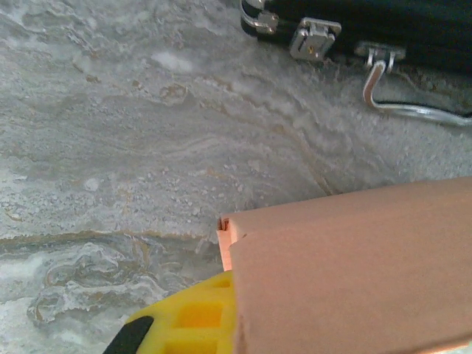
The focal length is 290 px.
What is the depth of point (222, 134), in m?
0.23
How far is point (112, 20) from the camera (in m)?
0.23
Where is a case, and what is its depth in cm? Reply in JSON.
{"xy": [387, 32], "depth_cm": 18.4}
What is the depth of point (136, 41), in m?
0.23
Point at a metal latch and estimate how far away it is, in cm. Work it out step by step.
Position in the image: (315, 36)
Edges: (293, 36), (333, 43)
Apparent span = √((333 - 293)² + (43 - 36)²) = 41 px
Actual span ≈ 2.7 cm
Depth = focal length · actual span / apparent span = 290 · 2.7 / 41 = 19.1 cm
